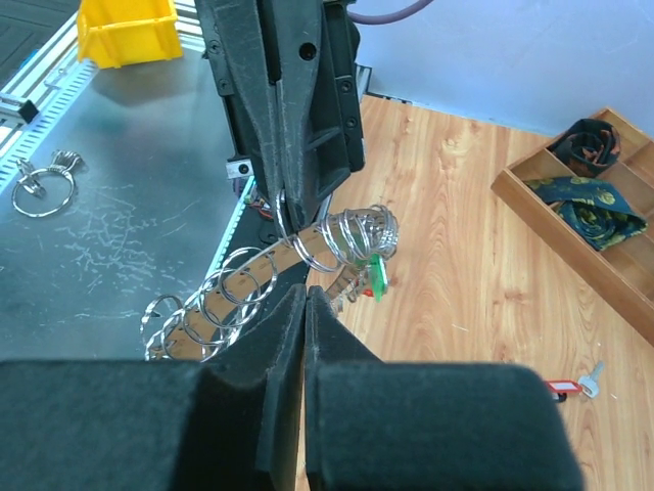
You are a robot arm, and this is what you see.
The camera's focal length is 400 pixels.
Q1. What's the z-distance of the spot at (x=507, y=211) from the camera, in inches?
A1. 24.2 in

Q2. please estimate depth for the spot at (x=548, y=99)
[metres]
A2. 0.705 m

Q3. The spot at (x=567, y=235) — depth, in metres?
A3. 0.552 m

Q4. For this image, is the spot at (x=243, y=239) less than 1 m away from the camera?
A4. yes

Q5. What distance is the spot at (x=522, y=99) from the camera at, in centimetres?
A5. 71.8 cm

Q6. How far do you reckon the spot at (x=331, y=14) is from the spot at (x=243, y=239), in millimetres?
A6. 400 mm

